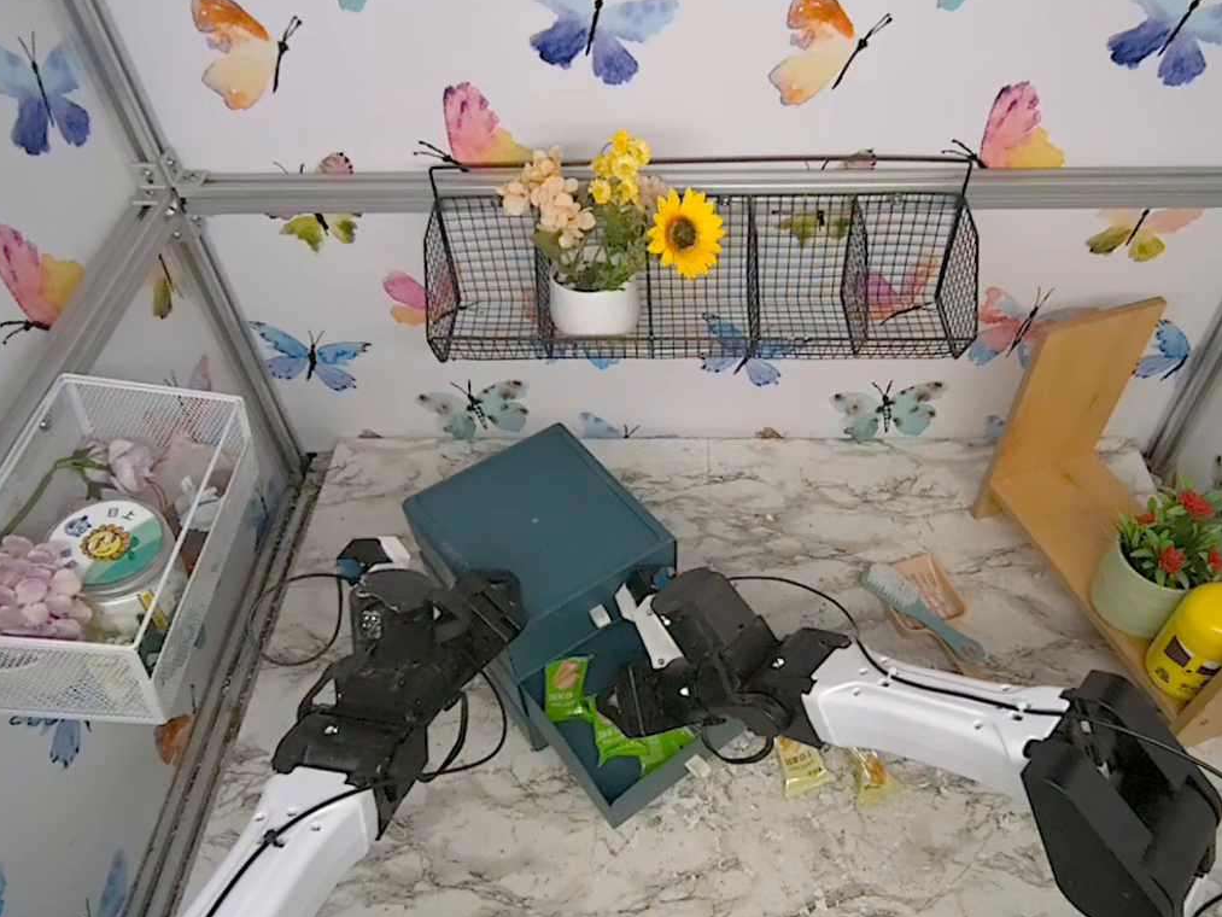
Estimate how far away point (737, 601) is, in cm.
71.4
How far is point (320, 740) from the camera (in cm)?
58.8
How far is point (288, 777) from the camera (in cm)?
55.7
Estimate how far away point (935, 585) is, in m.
1.092
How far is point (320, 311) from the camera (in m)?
1.093
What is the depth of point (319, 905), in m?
0.523
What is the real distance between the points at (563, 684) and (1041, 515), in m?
0.593
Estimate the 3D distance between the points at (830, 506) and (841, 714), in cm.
58.4
